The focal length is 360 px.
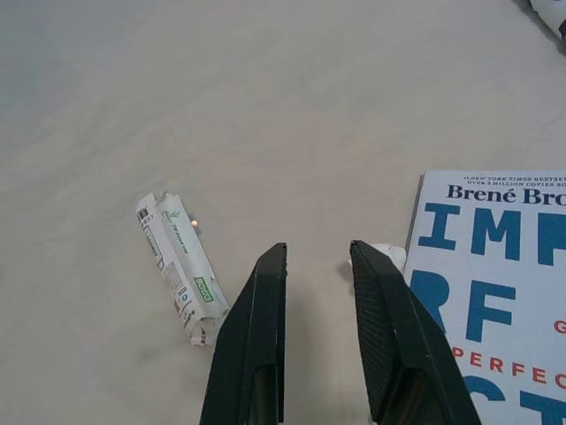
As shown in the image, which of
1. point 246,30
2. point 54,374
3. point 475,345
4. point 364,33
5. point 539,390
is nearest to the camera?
point 539,390

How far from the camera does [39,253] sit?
334 millimetres

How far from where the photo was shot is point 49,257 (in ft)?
1.078

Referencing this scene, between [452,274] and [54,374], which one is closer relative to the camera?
[452,274]

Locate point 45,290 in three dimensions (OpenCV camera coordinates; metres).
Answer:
(-0.210, 0.074, 0.310)

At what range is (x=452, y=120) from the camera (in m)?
0.319

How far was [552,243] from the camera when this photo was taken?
22.5cm

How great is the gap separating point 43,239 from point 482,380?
37.8 centimetres

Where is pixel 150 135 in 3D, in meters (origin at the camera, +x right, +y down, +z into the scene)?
(-0.148, -0.079, 0.392)

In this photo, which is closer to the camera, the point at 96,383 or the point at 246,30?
the point at 96,383

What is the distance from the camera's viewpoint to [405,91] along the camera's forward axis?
351 mm

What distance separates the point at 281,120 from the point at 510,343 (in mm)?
266

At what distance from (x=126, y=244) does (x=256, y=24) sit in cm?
32.9

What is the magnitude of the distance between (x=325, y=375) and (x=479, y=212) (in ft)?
0.517

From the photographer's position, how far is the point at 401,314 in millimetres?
75

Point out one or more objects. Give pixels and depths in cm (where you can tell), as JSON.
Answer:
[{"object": "book", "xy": [485, 292], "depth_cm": 22.2}, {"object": "tube", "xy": [180, 264], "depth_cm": 27.9}, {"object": "small crumpled white scrap", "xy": [395, 254]}]

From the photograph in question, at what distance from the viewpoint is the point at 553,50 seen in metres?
0.343

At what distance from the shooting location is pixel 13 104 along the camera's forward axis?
1.574 ft
